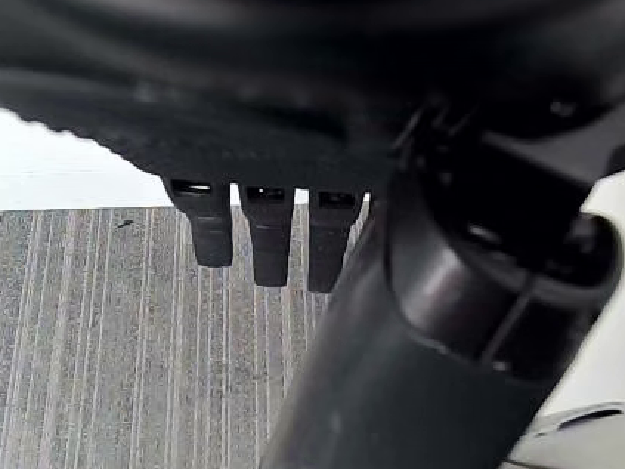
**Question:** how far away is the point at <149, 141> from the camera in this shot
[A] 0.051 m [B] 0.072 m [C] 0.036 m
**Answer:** [B]

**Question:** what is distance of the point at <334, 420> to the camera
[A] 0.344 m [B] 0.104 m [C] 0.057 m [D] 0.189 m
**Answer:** [C]

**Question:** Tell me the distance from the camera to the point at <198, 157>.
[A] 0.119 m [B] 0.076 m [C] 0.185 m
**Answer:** [B]

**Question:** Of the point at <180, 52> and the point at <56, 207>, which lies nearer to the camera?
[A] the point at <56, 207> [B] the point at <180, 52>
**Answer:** [B]

